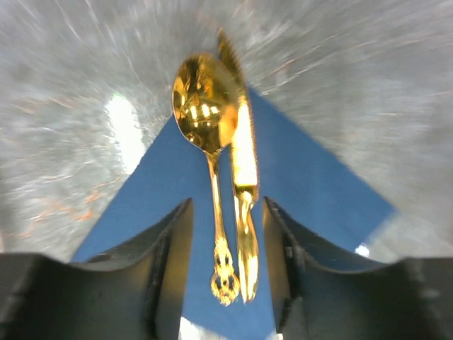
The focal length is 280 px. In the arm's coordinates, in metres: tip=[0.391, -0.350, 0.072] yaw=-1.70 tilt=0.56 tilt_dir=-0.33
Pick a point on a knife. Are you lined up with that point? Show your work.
Knife: pixel (243, 154)
Spot straight below the gripper: (218, 169)
Gap right in the picture: about 0.018 m
Gap up in the picture: about 0.011 m
Picture right, in the arm's axes = (cos(yaw), sin(yaw)) = (cos(-1.70), sin(-1.70)) = (-0.129, -0.992)
Picture up, in the arm's axes = (-sin(yaw), cos(yaw)) = (0.992, -0.129)
Move = gap right * picture right + gap up * picture up = 0.018 * (-0.129, -0.992) + 0.011 * (0.992, -0.129) = (0.009, -0.019) m
New position = tip + move = (0.391, -0.350) + (0.009, -0.019) = (0.400, -0.369) m
Distance to move = sqrt(0.009^2 + (-0.019)^2) = 0.021 m
Lined up (within 0.02 m)? 0.021 >= 0.02, so no
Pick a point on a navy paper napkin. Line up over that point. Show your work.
Navy paper napkin: pixel (306, 180)
Spot straight below the gripper: (218, 169)
Gap right in the picture: about 0.069 m
Gap up in the picture: about -0.013 m
Picture right, in the arm's axes = (cos(yaw), sin(yaw)) = (cos(-1.70), sin(-1.70)) = (-0.129, -0.992)
Picture up, in the arm's axes = (-sin(yaw), cos(yaw)) = (0.992, -0.129)
Move = gap right * picture right + gap up * picture up = 0.069 * (-0.129, -0.992) + (-0.013) * (0.992, -0.129) = (-0.022, -0.067) m
New position = tip + move = (0.391, -0.350) + (-0.022, -0.067) = (0.369, -0.417) m
Distance to move = sqrt((-0.022)^2 + (-0.067)^2) = 0.071 m
Lined up to begin with (within 0.02 m)? 0.071 >= 0.02, so no
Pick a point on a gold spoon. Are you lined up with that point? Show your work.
Gold spoon: pixel (205, 93)
Spot straight below the gripper: (218, 169)
Gap right in the picture: about -0.008 m
Gap up in the picture: about 0.055 m
Picture right, in the arm's axes = (cos(yaw), sin(yaw)) = (cos(-1.70), sin(-1.70)) = (-0.129, -0.992)
Picture up, in the arm's axes = (-sin(yaw), cos(yaw)) = (0.992, -0.129)
Move = gap right * picture right + gap up * picture up = -0.008 * (-0.129, -0.992) + 0.055 * (0.992, -0.129) = (0.056, 0.001) m
New position = tip + move = (0.391, -0.350) + (0.056, 0.001) = (0.447, -0.349) m
Distance to move = sqrt(0.056^2 + 0.001^2) = 0.056 m
Lined up (within 0.02 m)? 0.056 >= 0.02, so no
